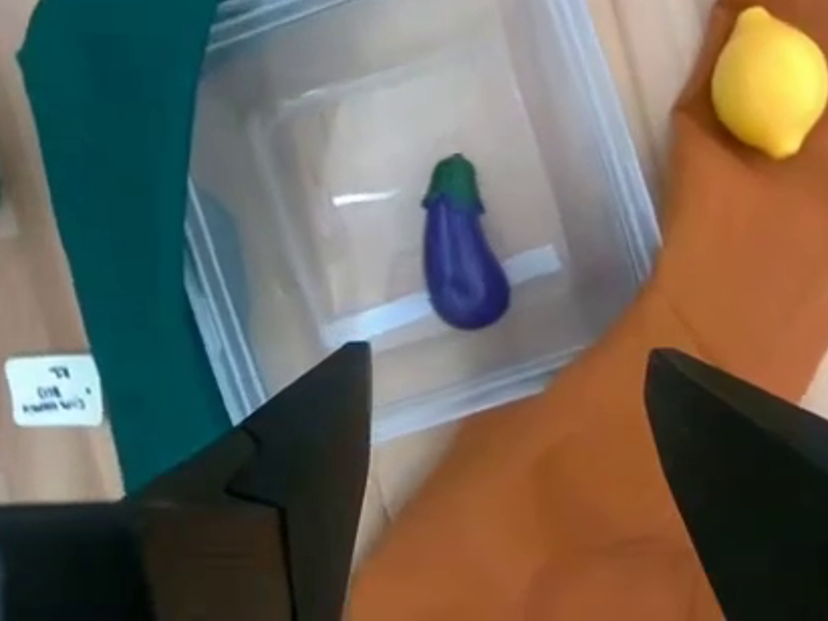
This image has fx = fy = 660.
To stop the purple eggplant from being pushed sideways into the yellow lemon, which side of the purple eggplant should a stopper go on, left or right, as the camera sees it? Answer in JSON.

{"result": "right"}

Picture a shutter sliding down over the image from the top. Which gets covered first: the yellow lemon or the purple eggplant? Answer in JSON.

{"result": "the yellow lemon"}

If this image were split down the middle into two tiles, which tile would hold the yellow lemon, right or left? Answer in JSON.

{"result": "right"}

